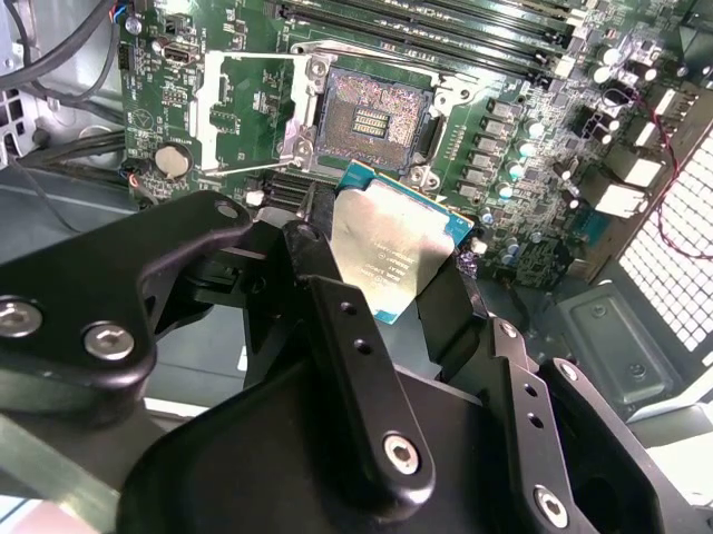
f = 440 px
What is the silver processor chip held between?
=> The black gripper's fingers
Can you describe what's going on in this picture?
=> A black robotic gripper holds a computer processor near an open socket on a green motherboard.
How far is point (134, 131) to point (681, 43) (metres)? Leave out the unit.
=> 0.309
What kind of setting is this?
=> Inside an open computer case
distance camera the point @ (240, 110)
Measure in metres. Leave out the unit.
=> 0.256
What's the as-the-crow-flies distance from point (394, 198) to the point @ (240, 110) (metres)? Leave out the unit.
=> 0.159
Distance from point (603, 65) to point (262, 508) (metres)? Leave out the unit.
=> 0.268
